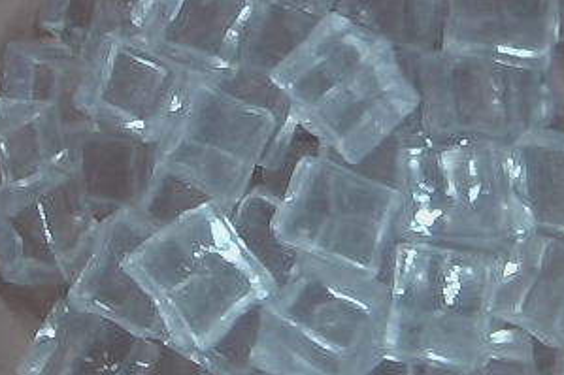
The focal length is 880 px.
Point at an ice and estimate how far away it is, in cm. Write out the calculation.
Pixel: (342, 81)
Opposite edges: (304, 42), (391, 128)
Size in the image = sqrt((391 - 304)**2 + (128 - 42)**2) = 122 px
Physical size ~ 2.7 cm
Depth = focal length * physical size / size in the image = 880 * 2.7 / 122 = 19.5 cm
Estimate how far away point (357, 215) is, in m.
0.191
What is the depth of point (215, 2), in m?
0.200
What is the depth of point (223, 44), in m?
0.200
